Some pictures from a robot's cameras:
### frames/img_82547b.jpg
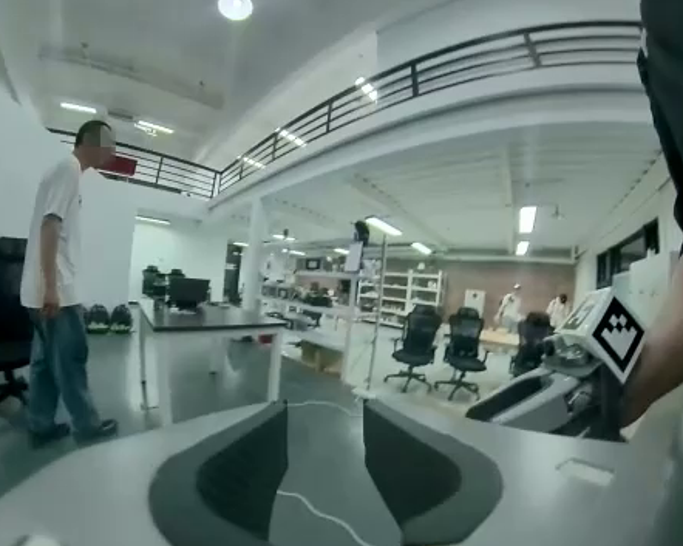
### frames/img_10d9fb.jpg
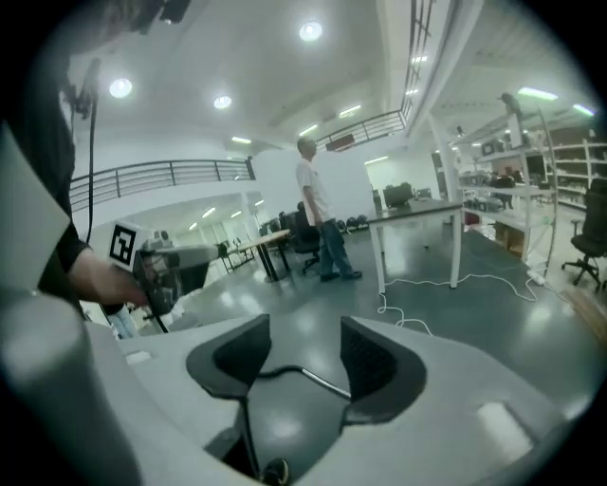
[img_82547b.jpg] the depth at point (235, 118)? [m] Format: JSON {"value_m": 4.4}
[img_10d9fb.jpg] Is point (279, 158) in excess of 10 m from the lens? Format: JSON {"value": false}
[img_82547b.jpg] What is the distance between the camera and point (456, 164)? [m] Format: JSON {"value_m": 2.5}
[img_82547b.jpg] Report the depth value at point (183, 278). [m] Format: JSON {"value_m": 1.5}
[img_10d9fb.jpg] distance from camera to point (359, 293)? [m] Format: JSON {"value_m": 1.3}
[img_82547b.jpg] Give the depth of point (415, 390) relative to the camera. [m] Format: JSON {"value_m": 2.8}
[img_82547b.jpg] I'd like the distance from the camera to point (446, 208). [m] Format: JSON {"value_m": 3.8}
